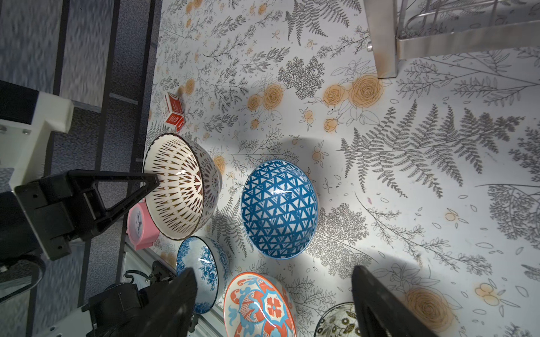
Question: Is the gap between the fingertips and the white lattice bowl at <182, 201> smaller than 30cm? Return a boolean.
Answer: true

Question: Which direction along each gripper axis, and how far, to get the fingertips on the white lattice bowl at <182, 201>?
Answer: 12.3cm left, 6.2cm down and 14.7cm forward

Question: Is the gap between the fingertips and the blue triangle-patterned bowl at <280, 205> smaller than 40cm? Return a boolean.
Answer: true

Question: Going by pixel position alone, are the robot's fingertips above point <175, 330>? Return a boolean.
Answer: true

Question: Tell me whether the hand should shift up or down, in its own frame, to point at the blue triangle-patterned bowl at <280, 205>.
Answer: down

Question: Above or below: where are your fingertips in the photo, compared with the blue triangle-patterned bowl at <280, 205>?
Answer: below

